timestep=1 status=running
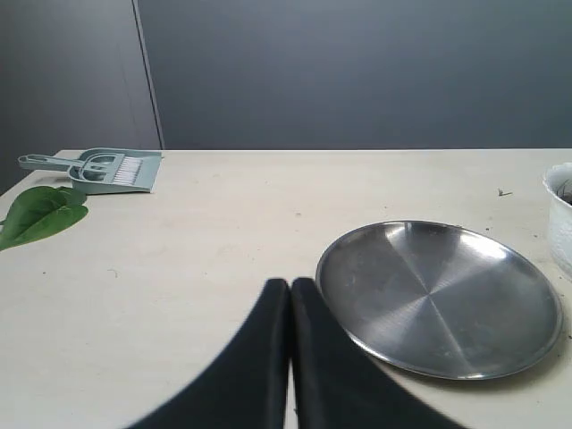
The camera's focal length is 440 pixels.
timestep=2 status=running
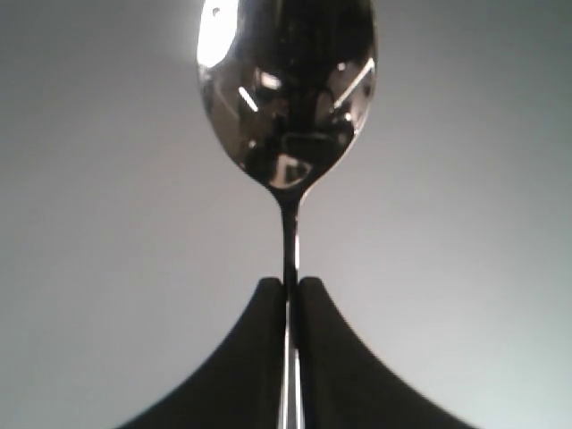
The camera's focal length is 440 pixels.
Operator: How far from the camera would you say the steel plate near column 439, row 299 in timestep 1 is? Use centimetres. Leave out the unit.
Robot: 39.6
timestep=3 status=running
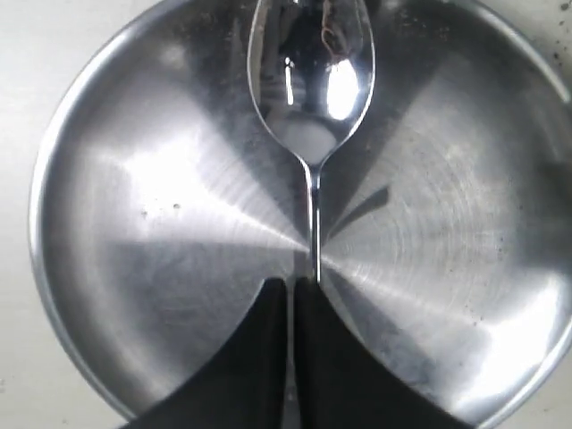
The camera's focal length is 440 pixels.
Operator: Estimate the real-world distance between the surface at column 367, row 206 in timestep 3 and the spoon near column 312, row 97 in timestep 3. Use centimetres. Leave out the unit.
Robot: 5.4
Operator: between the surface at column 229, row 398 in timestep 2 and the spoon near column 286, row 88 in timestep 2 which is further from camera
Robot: spoon near column 286, row 88 in timestep 2
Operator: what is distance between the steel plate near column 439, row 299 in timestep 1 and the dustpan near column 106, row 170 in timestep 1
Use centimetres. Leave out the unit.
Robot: 46.8
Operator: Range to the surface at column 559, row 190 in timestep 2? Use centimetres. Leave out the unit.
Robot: 74.0
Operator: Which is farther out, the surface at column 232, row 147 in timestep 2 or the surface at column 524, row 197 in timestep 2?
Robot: surface at column 524, row 197 in timestep 2
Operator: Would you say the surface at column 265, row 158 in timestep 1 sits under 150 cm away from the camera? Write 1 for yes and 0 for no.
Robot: 1
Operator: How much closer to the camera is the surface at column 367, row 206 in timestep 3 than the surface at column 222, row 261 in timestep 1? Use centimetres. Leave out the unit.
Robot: 28.9
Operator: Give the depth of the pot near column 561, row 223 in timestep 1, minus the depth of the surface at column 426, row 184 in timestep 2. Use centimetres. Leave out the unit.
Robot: -31.9
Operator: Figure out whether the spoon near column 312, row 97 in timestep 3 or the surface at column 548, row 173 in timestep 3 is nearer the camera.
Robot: spoon near column 312, row 97 in timestep 3
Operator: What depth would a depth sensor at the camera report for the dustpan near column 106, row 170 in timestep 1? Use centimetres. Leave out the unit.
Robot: 62.3
